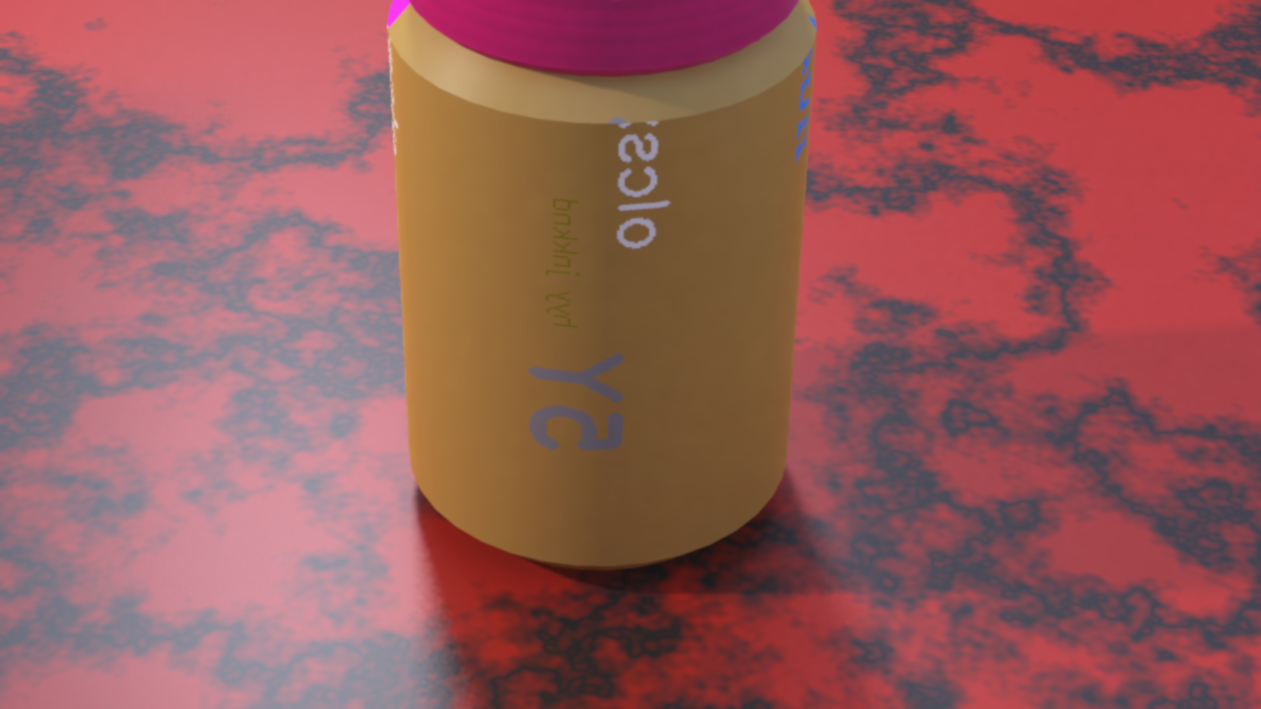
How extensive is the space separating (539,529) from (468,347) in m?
0.03

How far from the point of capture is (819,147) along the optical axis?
497mm

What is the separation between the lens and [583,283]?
34.2cm

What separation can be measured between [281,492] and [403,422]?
2.8cm

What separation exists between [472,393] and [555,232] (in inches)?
1.44

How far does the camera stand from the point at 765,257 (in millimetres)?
354

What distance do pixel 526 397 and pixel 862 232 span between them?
0.435 ft

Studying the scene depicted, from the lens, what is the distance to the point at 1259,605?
0.38 m

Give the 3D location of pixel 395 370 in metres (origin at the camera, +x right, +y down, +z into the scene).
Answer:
(-0.044, 0.003, 0.427)

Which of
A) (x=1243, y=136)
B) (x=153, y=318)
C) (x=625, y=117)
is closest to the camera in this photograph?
(x=625, y=117)

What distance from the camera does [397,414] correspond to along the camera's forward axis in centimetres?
41.6

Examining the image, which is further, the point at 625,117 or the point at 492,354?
the point at 492,354

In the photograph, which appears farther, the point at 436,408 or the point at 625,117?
the point at 436,408

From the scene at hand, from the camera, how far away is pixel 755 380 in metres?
0.37

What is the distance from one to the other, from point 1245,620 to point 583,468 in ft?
0.36

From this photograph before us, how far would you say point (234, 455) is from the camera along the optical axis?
0.41 metres

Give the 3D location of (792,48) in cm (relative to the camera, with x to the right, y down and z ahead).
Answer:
(2.4, -4.5, 34.2)

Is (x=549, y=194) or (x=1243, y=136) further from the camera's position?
(x=1243, y=136)

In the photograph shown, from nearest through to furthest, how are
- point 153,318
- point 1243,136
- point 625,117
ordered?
1. point 625,117
2. point 153,318
3. point 1243,136

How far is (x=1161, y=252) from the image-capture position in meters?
0.47

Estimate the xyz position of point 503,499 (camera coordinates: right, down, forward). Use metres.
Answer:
(-0.020, 0.023, 0.370)

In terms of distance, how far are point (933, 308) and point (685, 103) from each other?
0.13 m

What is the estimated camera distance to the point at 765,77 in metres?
0.34
